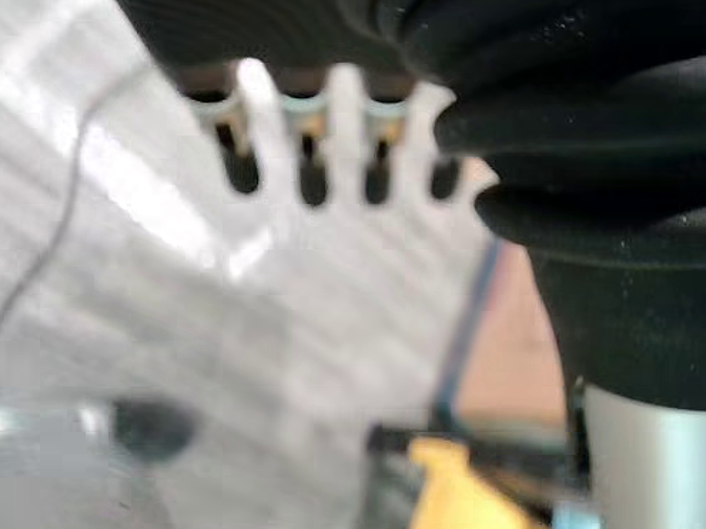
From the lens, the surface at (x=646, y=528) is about 110 mm away.
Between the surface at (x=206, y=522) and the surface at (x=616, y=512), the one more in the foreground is the surface at (x=616, y=512).
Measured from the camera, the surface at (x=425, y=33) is 66 mm away.
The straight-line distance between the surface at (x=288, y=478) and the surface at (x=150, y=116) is 517 mm.
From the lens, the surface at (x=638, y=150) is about 56 mm away.
